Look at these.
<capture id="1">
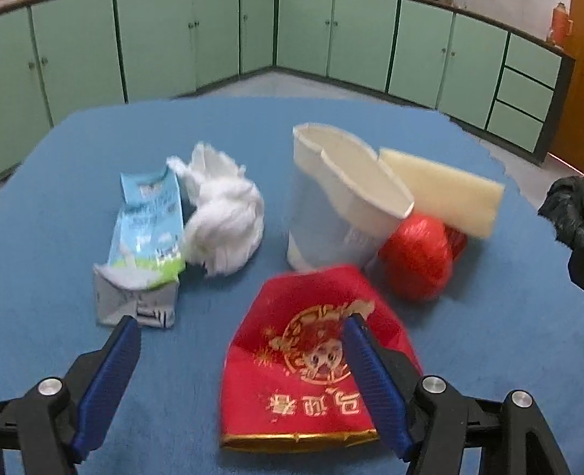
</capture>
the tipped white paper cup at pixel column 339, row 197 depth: 15.3 cm
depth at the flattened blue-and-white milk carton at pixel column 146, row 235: 19.6 cm
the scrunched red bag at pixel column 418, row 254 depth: 16.7 cm
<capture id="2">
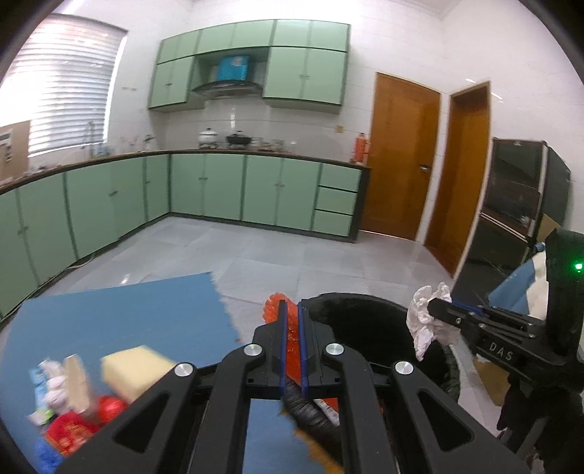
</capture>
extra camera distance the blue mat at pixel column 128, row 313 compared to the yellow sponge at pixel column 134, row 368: 14.3 cm
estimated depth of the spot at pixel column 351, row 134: 218.3 cm
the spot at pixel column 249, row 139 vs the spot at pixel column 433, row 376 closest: the spot at pixel column 433, row 376
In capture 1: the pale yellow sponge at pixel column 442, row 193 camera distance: 19.0 cm
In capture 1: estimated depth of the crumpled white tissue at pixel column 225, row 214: 17.3 cm
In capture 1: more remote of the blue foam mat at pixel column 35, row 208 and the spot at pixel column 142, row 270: the blue foam mat at pixel column 35, row 208
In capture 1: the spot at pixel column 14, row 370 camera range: 11.9 cm
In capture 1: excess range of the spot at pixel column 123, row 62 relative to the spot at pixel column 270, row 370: 115.5 cm
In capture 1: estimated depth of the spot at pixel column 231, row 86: 198.6 cm
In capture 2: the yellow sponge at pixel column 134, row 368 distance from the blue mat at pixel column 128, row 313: 19.2 cm
